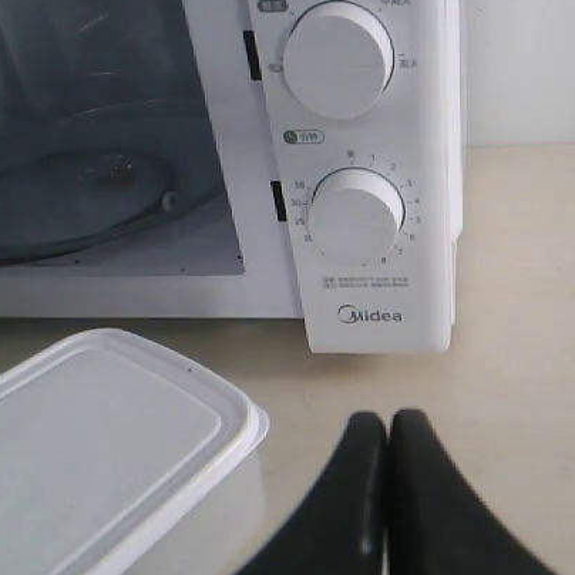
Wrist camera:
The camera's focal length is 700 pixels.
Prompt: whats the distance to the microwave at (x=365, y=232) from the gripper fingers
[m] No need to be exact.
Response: 0.22 m.

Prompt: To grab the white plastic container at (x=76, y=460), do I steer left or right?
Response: Left.

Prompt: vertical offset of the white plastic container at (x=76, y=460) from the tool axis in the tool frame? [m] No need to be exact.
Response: 0.10 m down.

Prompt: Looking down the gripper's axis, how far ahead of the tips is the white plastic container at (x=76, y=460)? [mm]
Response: 141 mm.

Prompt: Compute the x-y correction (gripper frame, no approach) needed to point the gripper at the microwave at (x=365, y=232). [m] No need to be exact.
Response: 0.01 m left, then 0.03 m down.

